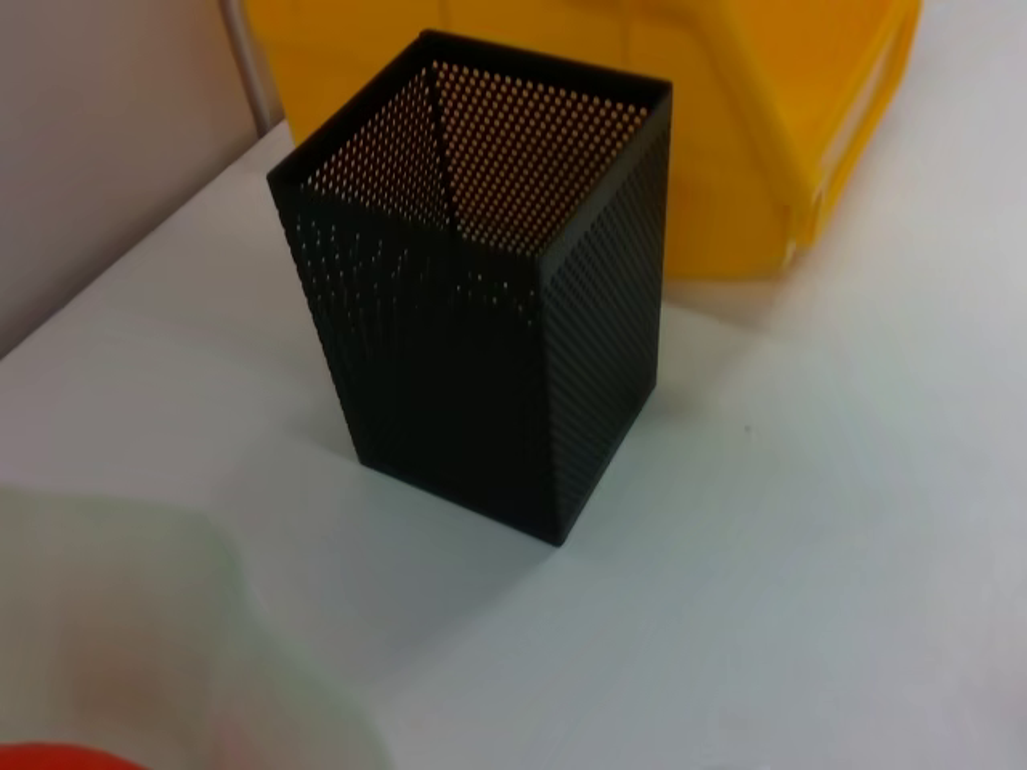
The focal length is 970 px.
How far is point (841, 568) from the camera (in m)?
0.268
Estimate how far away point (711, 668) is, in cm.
25.2
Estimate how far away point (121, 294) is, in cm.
36.6
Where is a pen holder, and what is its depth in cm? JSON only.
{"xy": [483, 355], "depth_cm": 23.0}
